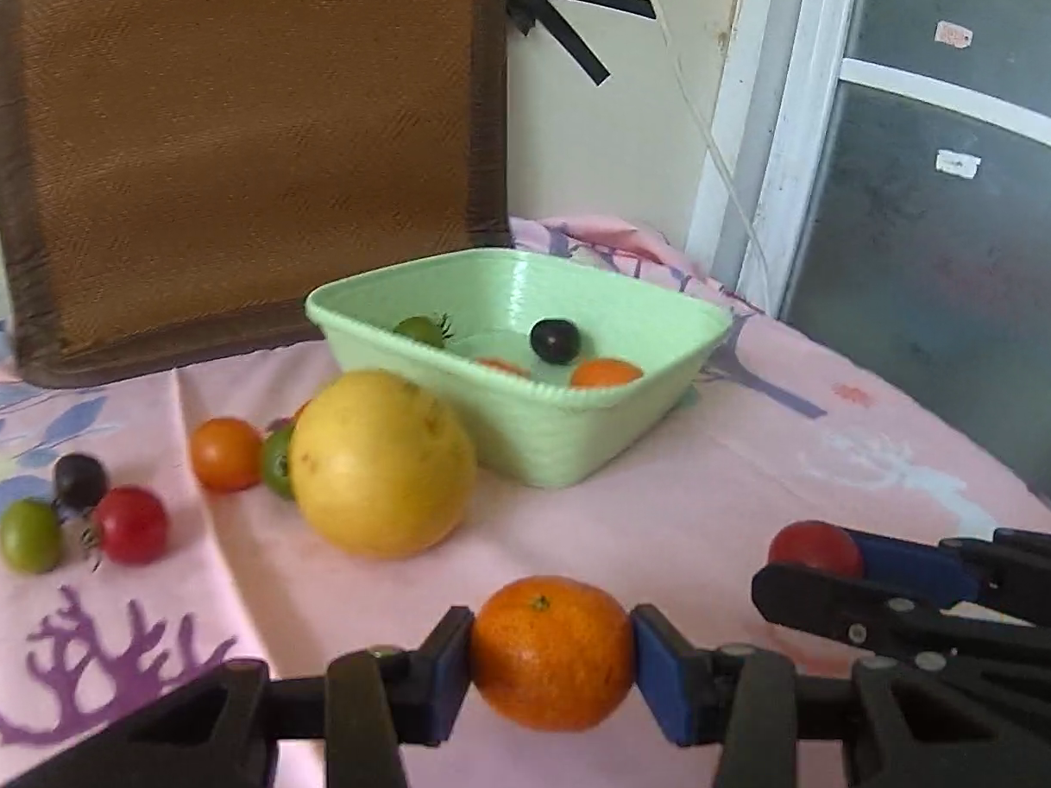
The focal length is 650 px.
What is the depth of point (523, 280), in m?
0.394
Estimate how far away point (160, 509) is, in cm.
19.2
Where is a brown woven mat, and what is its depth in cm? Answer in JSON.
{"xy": [243, 111], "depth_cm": 34.2}
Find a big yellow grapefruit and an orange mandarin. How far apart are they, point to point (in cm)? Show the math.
Big yellow grapefruit: pixel (381, 465), depth ≈ 18.5 cm
Orange mandarin: pixel (551, 652), depth ≈ 12.2 cm
Difference in the image plane ≈ 6.3 cm
Depth difference = 18.5 - 12.2 = 6.3 cm
Straight-line distance = √(difference in the image plane² + depth difference²) = √(6.3² + 6.3²) = 8.9 cm
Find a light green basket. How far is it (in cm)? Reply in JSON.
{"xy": [588, 431], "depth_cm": 24.5}
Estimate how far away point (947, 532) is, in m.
0.286
